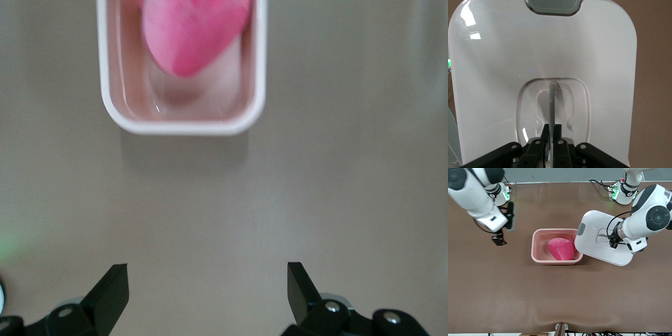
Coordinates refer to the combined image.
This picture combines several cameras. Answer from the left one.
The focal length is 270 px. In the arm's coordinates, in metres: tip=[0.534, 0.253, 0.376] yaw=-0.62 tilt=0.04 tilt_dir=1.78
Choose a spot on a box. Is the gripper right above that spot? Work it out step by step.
Box: at (182, 127)
Going straight down, the gripper lands at: (224, 182)
Gap right in the picture ≈ -0.056 m
Gap up in the picture ≈ 0.099 m
Picture right, in the arm's axes = (cos(yaw), sin(yaw)) = (cos(-0.62), sin(-0.62)) = (0.814, -0.581)
Picture up, in the arm's axes = (-sin(yaw), cos(yaw)) = (0.581, 0.814)
Move = gap right × picture right + gap up × picture up = -0.056 × (0.814, -0.581) + 0.099 × (0.581, 0.814) = (0.012, 0.113) m
Target = tip + move = (0.534, 0.253) + (0.012, 0.113) = (0.546, 0.366) m
Distance to move = √(0.012² + 0.113²) = 0.114 m
Lined up (within 0.02 m)? 0.114 ≥ 0.02, so no
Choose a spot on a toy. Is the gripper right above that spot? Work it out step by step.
Toy: at (192, 35)
Going straight down, the gripper lands at: (224, 182)
Gap right in the picture ≈ -0.044 m
Gap up in the picture ≈ 0.240 m
Picture right, in the arm's axes = (cos(yaw), sin(yaw)) = (cos(-0.62), sin(-0.62)) = (0.814, -0.581)
Picture up, in the arm's axes = (-sin(yaw), cos(yaw)) = (0.581, 0.814)
Move = gap right × picture right + gap up × picture up = -0.044 × (0.814, -0.581) + 0.240 × (0.581, 0.814) = (0.104, 0.221) m
Target = tip + move = (0.534, 0.253) + (0.104, 0.221) = (0.638, 0.474) m
Distance to move = √(0.104² + 0.221²) = 0.244 m
Lined up (within 0.02 m)? 0.244 ≥ 0.02, so no
